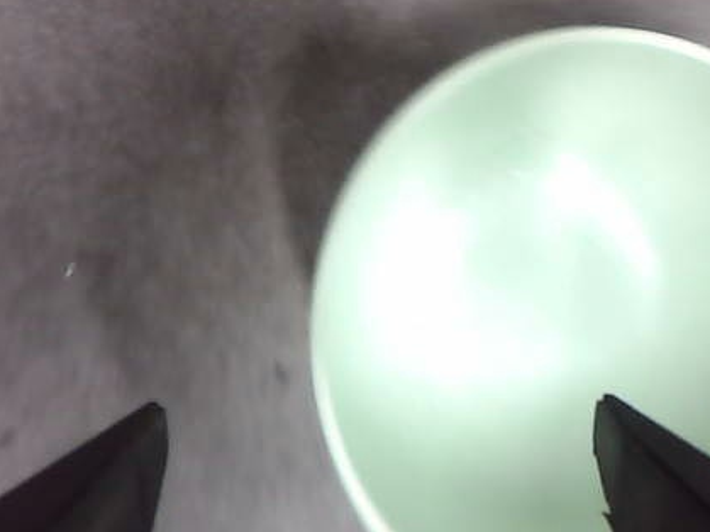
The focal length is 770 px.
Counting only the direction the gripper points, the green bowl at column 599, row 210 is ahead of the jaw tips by 0.10m.
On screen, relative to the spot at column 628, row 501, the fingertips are higher.
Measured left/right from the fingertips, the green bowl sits 0.06m to the right.
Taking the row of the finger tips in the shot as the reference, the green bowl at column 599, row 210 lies above it.
